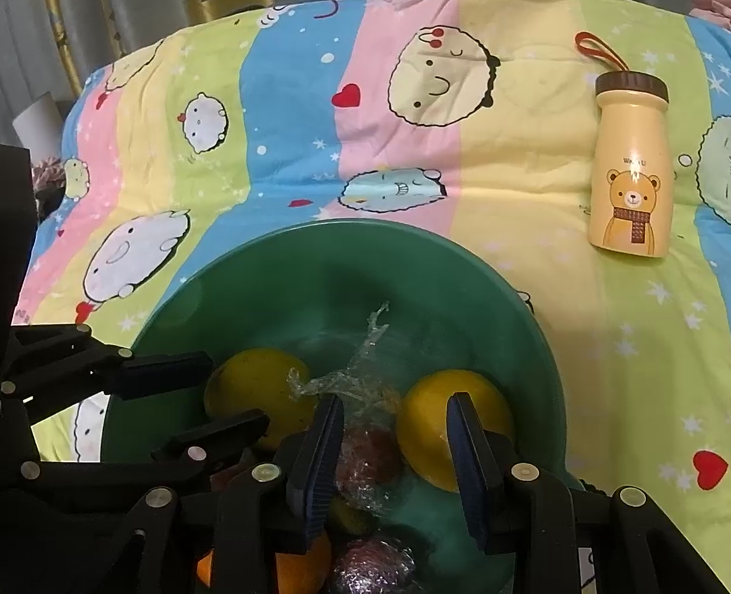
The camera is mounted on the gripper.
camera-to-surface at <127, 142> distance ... 41.5 cm.
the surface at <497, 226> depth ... 28.3 cm.
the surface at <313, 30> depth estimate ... 30.1 cm.
